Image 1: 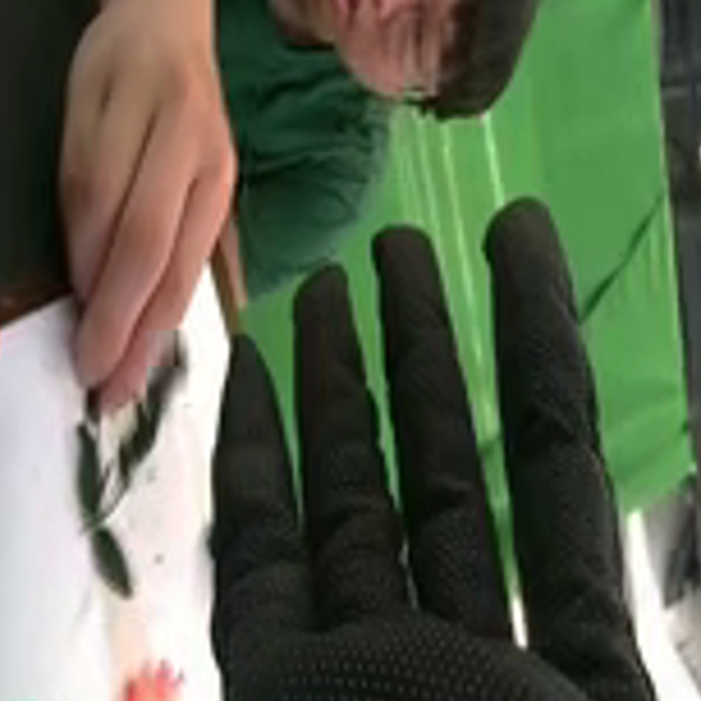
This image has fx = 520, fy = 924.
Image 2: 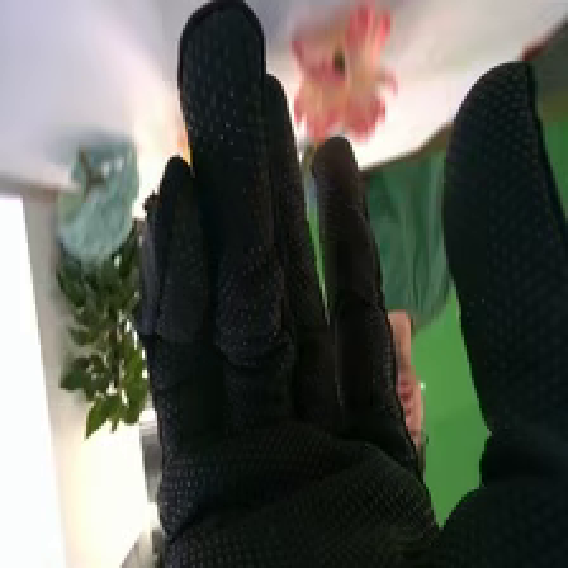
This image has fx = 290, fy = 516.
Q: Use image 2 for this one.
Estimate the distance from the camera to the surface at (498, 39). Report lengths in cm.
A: 15.3
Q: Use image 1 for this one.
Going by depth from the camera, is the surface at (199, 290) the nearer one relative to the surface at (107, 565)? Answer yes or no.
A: no
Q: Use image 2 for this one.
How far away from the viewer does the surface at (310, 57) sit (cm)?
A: 11.4
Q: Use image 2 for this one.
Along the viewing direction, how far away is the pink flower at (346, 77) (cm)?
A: 10.8
